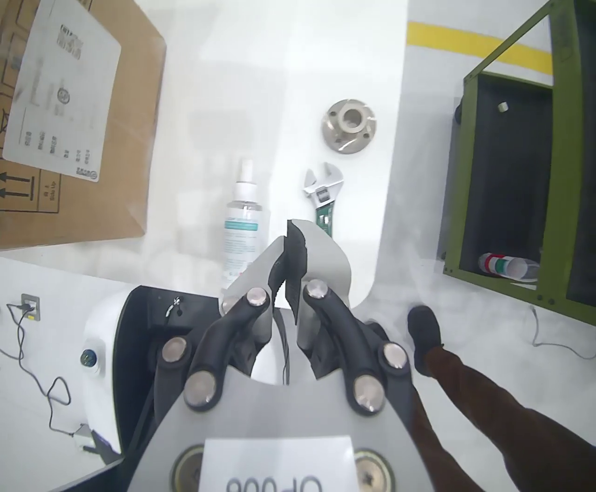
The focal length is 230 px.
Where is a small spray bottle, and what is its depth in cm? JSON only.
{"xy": [243, 212], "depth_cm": 21.9}
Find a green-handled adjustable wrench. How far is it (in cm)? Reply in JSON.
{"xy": [323, 192], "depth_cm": 23.9}
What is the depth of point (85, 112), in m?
0.168
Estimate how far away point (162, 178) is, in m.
0.260
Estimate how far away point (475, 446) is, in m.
0.825
